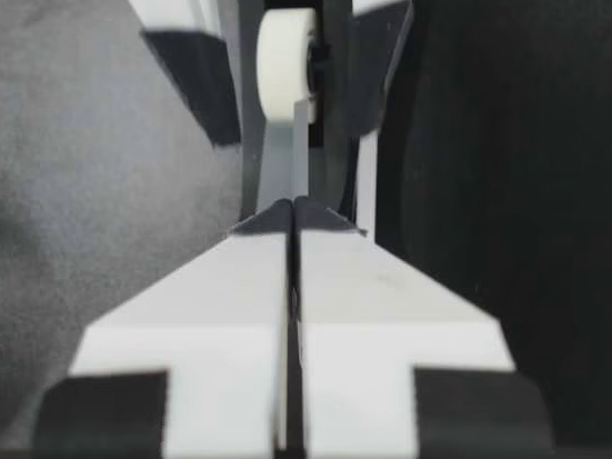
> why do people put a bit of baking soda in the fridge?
it helps soak up bad smells.
> Work out how far the roll at (289, 50) is from the camera's viewpoint.
26.5 centimetres
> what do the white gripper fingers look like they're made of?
probably plastic
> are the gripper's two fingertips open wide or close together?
they're close together, with just a narrow gap between them.
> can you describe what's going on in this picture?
a gripper with white and dark fingers reaches in from the bottom of the view. beyond its tips there's a rounded white object with a pale strip in front of it, between two dark angled pieces. the left side of the background is grey and the right side is nearly black.
